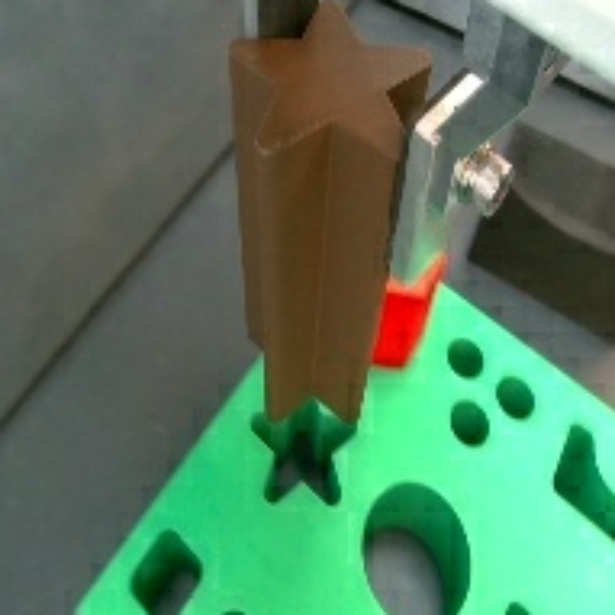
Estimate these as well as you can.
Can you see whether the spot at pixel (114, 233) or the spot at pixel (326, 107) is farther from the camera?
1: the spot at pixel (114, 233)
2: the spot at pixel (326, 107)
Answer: 1
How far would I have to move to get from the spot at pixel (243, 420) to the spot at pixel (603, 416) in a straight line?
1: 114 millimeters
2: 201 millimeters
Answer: 2
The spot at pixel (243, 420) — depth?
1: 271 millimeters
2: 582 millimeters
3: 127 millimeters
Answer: 1
